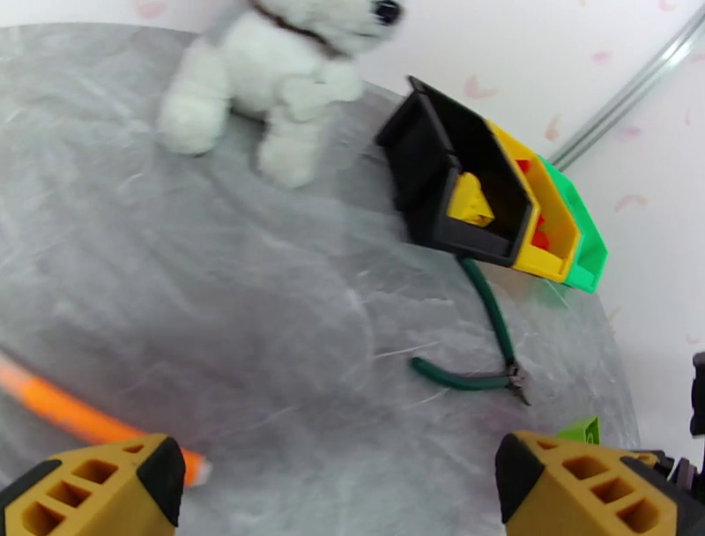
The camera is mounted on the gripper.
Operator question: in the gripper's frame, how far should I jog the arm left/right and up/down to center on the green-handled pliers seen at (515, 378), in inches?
5.9in right, 5.0in down
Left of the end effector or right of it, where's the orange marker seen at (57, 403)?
left
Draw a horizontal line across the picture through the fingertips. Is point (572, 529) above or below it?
below
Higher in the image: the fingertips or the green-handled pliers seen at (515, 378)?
the green-handled pliers seen at (515, 378)
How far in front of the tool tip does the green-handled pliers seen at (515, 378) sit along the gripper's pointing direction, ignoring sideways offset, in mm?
about 156mm
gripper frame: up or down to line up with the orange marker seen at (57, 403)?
down
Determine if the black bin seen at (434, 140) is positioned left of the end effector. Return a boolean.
false
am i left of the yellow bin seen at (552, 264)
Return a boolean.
true
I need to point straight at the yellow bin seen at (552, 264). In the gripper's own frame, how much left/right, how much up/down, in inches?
9.5in right, 3.0in down
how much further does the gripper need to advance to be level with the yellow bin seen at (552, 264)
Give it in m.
about 0.281m
